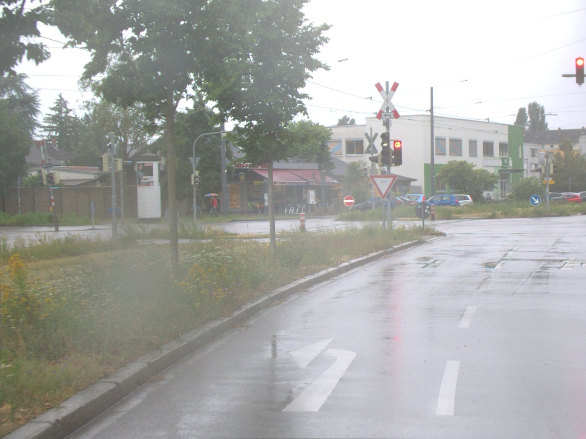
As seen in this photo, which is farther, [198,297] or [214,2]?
[214,2]

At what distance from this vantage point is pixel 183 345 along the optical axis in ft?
39.5

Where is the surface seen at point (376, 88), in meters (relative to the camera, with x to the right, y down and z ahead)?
(2.77, -4.34, 41.75)

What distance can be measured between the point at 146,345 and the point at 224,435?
3.34m

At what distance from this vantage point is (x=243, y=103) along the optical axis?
945 inches

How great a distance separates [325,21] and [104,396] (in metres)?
15.6

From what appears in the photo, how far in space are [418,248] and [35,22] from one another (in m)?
24.8

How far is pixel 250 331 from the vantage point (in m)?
14.0

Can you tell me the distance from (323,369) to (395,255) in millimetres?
20232

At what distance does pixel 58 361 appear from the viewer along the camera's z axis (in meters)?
10.3

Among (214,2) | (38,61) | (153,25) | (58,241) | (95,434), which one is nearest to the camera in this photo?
(95,434)

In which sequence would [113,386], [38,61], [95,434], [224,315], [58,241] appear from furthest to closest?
[58,241] > [224,315] > [38,61] > [113,386] > [95,434]

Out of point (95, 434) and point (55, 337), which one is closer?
point (95, 434)

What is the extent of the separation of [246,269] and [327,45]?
7.41m

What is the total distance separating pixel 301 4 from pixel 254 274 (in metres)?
6.88

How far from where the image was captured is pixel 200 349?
475 inches

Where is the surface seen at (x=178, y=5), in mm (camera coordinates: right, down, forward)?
(-1477, -2734, 16137)

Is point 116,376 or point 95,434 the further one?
point 116,376

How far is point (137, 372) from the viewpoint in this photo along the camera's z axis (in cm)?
995

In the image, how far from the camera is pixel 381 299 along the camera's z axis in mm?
37081

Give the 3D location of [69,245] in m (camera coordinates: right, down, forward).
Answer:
(-6.09, 0.71, 34.29)

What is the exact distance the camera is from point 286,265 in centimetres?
2055

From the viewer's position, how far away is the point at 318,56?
2367 cm
